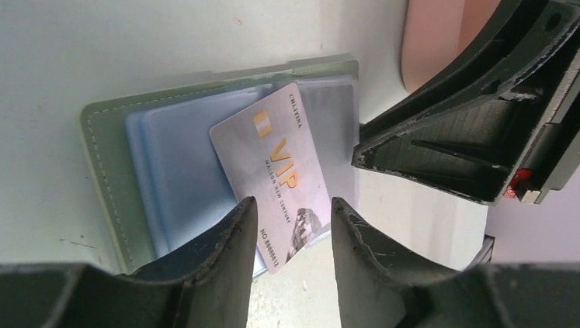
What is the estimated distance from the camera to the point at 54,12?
101 mm

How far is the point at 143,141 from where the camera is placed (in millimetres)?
120

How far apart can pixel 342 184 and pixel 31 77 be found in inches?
6.22

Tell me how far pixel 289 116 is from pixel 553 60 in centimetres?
11.7

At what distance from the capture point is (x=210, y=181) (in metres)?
0.140

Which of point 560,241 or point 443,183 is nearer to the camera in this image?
point 443,183

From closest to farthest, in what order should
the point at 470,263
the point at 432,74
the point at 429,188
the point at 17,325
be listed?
the point at 17,325 → the point at 432,74 → the point at 429,188 → the point at 470,263

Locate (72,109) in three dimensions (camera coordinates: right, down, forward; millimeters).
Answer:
(-70, -18, 108)

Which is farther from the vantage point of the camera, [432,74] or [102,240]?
[432,74]

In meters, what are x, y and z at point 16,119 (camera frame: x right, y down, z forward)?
(-0.080, -0.013, 0.098)

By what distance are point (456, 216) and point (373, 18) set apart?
32.5 cm

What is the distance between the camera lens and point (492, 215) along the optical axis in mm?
640

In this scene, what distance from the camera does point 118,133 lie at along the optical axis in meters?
0.118

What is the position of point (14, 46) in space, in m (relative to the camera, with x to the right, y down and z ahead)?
(-0.078, -0.034, 0.095)

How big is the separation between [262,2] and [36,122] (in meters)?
0.103

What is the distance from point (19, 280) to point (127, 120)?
0.093 metres

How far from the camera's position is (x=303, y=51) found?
0.587 feet

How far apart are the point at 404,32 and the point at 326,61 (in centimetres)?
9.1

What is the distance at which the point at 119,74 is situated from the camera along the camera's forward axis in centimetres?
11.6

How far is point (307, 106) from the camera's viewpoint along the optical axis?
0.572 ft

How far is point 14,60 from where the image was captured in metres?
0.096

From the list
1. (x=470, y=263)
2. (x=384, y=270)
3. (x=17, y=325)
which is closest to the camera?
(x=17, y=325)

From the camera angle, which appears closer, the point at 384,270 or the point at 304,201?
the point at 384,270
